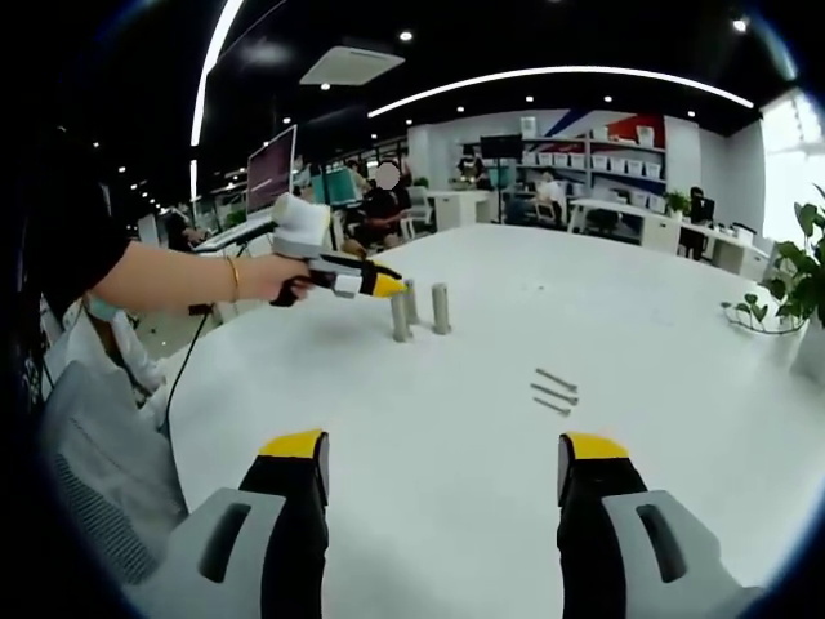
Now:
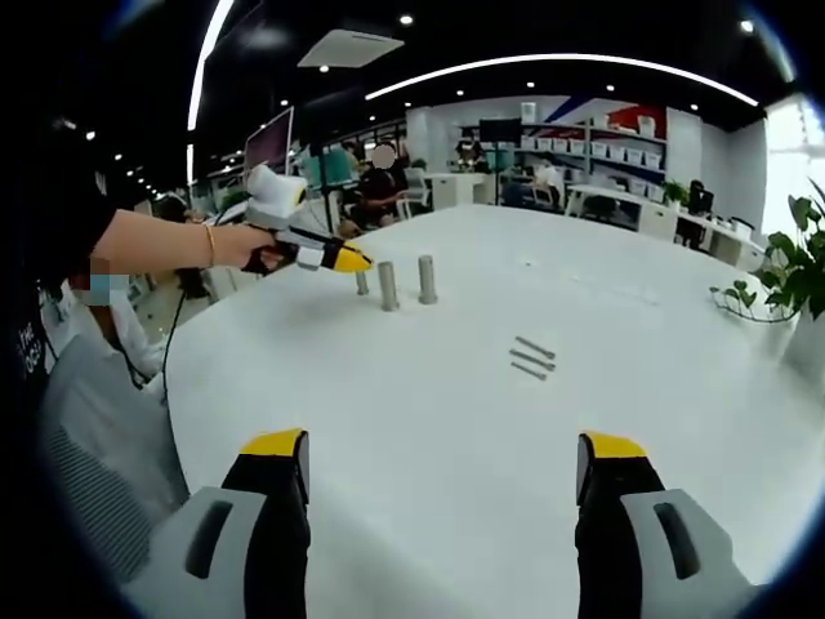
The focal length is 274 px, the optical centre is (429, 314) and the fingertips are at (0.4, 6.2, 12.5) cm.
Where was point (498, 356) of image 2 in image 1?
[518, 389]
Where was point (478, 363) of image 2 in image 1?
[499, 398]
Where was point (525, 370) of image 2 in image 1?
[548, 405]
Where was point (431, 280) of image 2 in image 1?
[445, 309]
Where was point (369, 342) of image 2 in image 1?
[383, 372]
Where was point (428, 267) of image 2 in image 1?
[442, 296]
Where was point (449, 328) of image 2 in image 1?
[466, 358]
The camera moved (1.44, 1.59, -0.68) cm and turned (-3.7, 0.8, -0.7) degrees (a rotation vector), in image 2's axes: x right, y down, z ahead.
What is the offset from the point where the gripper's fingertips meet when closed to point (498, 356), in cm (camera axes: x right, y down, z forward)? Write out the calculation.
Same point in image 1: (518, 389)
Lens distortion: too large to triangulate
Depth: about 27.6 cm
Right of the camera: about 7.1 cm
Down from the camera: about 4.3 cm
From the fingertips = (right, down, depth) - fingertips = (7.1, 4.3, 27.6) - (0.4, 6.2, 12.5) = (6.7, -1.9, 15.1) cm
Between the fingers? no
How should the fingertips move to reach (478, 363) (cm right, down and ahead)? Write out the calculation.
Same point in image 1: (499, 398)
Lens distortion: too large to triangulate
Depth: about 26.9 cm
Right of the camera: about 5.0 cm
Down from the camera: about 4.9 cm
From the fingertips = (right, down, depth) - fingertips = (5.0, 4.9, 26.9) - (0.4, 6.2, 12.5) = (4.6, -1.3, 14.4) cm
Between the fingers? no
